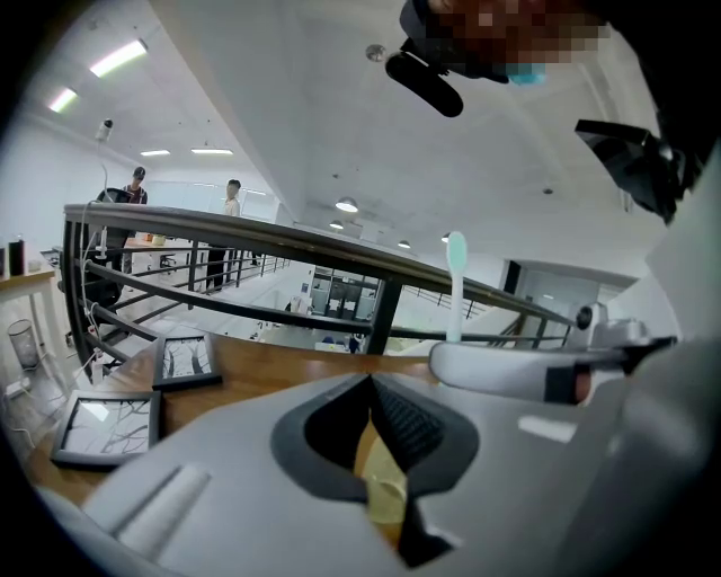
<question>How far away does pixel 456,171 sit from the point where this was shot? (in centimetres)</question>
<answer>278.5 centimetres</answer>
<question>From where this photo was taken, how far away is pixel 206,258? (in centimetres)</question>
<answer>171.6 centimetres</answer>
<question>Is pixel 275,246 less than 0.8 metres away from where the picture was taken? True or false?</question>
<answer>true</answer>
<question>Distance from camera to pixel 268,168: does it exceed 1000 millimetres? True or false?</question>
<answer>true</answer>
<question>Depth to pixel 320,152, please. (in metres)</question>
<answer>2.927 metres</answer>
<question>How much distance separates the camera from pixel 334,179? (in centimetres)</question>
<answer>385.8 centimetres</answer>
